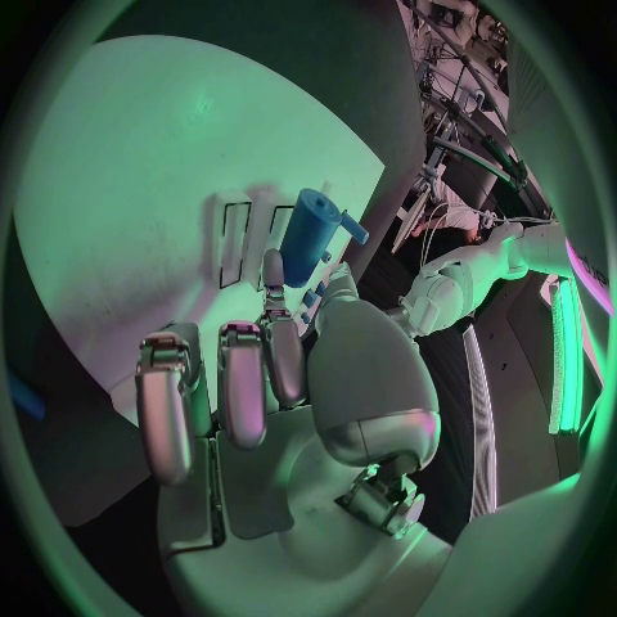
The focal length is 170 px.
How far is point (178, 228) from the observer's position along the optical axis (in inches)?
3.17

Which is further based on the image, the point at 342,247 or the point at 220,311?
the point at 342,247

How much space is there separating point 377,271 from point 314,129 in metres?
2.044

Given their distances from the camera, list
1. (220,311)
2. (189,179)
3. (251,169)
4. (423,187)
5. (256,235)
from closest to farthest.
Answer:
(189,179), (251,169), (256,235), (220,311), (423,187)

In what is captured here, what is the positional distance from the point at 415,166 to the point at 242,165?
1.872 feet

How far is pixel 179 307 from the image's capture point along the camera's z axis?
0.112 metres

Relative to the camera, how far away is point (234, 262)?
12.0cm

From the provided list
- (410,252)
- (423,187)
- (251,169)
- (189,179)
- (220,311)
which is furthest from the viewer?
(410,252)

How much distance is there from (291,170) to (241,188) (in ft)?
0.146

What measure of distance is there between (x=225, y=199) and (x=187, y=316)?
0.083m

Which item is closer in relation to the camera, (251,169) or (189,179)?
(189,179)

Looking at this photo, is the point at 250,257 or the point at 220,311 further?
the point at 220,311

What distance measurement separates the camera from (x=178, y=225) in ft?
0.261

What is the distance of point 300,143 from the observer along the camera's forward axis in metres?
0.108

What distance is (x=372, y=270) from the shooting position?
190.8cm

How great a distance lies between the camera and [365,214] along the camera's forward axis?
31.3cm

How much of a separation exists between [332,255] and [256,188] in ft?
0.642

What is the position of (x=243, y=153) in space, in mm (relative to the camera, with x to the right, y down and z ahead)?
(-36, -74, 85)

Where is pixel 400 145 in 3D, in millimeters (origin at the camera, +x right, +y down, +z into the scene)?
(184, -246, 244)

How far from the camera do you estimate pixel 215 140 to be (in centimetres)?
6.8

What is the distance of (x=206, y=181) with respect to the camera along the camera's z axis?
0.079m

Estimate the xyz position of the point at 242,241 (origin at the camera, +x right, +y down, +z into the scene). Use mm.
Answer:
(-43, -37, 113)

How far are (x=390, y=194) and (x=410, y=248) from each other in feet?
7.640
